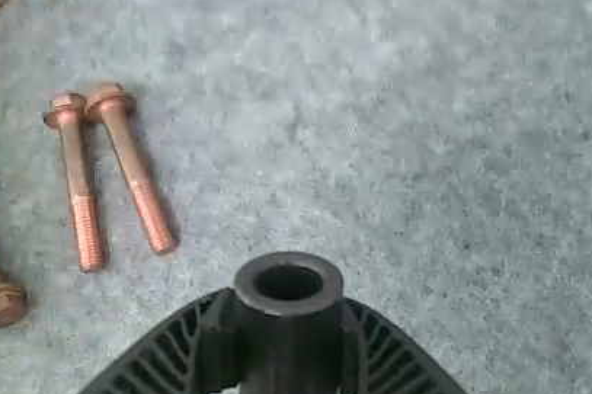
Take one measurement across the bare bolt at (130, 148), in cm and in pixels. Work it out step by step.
Actual size ~ 7.1 cm
Opposite edges: (99, 85), (175, 238)
Size in the image = sqrt((175 - 99)**2 + (238 - 85)**2) = 171 px
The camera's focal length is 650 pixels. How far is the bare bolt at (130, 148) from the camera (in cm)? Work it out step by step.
Depth = focal length * actual size / size in the image = 650 * 7.1 / 171 = 27.0 cm
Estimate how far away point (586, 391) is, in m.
0.208
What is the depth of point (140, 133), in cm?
27.4
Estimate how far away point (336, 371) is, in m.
0.123
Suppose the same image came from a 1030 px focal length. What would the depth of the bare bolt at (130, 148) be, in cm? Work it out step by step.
Depth = focal length * actual size / size in the image = 1030 * 7.1 / 171 = 42.8 cm
